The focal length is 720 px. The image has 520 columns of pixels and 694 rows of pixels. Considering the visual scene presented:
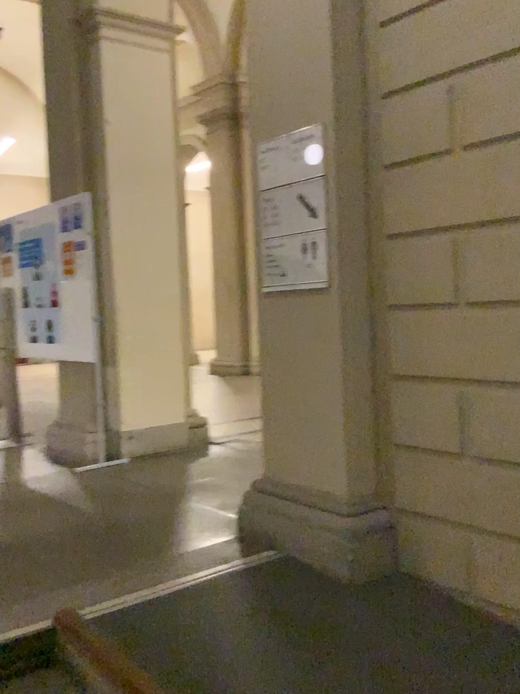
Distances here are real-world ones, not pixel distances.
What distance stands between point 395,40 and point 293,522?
6.63ft

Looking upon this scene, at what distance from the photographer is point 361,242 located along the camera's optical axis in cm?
298

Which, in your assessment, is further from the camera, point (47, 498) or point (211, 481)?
point (211, 481)

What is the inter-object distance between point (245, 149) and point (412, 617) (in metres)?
2.06

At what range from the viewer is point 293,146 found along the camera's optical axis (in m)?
3.06

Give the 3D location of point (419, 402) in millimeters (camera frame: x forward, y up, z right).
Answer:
(2882, -218, 630)

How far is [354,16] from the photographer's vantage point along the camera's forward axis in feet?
9.78

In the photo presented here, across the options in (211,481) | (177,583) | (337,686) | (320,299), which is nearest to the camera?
(337,686)

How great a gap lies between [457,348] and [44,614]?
5.88 ft

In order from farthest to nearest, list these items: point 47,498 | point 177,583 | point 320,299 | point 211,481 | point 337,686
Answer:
point 211,481 > point 47,498 > point 320,299 > point 177,583 > point 337,686

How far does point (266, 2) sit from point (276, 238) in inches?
41.6

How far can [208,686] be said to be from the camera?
2181 mm

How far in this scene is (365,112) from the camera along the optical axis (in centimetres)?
297

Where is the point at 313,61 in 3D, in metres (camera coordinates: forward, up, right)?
(3.00, 1.20, 0.23)

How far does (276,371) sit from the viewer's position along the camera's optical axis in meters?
3.18

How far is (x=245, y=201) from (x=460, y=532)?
179 centimetres

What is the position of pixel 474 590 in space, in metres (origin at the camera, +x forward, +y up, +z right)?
(2.72, -0.90, 0.79)

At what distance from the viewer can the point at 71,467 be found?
16.2ft

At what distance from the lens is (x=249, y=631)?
250 centimetres

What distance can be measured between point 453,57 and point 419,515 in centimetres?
175

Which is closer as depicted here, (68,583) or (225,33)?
(68,583)

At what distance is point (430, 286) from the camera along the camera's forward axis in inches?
110
